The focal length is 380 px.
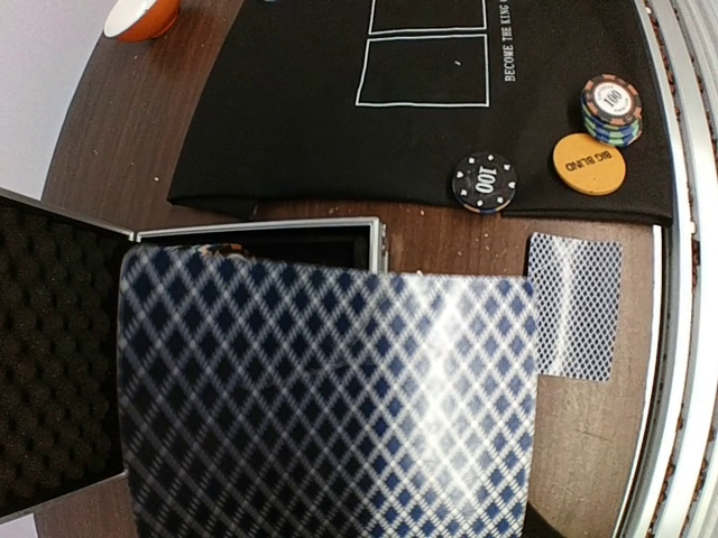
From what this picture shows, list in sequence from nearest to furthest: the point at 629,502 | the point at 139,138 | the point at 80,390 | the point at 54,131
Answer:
1. the point at 629,502
2. the point at 80,390
3. the point at 139,138
4. the point at 54,131

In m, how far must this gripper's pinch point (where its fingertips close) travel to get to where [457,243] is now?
0.166

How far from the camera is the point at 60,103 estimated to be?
15.80 inches

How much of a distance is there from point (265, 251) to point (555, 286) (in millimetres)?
190

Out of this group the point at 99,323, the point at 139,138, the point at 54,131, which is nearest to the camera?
the point at 99,323

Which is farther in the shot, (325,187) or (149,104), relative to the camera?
(149,104)

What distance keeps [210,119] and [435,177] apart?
0.200 meters

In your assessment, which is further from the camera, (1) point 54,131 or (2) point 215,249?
(1) point 54,131

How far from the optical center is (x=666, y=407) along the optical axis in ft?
0.588

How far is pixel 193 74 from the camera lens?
1.064 feet

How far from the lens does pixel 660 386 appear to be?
18.4cm

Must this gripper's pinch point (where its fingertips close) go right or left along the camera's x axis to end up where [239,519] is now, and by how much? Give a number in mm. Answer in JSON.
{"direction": "left", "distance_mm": 20}

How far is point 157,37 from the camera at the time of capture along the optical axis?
36.2 cm

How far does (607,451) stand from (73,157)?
63.8 centimetres

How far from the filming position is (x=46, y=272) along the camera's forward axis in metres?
0.193

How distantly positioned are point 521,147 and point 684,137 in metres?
0.133

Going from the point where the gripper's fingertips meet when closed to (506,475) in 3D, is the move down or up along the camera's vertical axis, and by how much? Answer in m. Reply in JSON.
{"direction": "up", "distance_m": 0.019}

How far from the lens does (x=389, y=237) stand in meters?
0.244

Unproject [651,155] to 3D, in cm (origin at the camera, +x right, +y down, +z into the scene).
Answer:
(18.5, -8.2, 19.1)

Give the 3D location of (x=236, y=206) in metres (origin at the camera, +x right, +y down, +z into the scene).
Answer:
(-0.102, -0.056, 0.274)

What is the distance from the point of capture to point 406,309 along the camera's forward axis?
0.052m

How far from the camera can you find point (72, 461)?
0.200m

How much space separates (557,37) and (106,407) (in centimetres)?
45.9

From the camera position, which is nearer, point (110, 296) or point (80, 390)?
point (80, 390)

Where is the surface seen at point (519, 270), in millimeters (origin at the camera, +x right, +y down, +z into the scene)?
(92, -5, 219)

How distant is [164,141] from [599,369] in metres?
0.411

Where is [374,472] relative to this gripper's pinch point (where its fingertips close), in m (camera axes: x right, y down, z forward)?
(0.000, -0.024, -0.042)
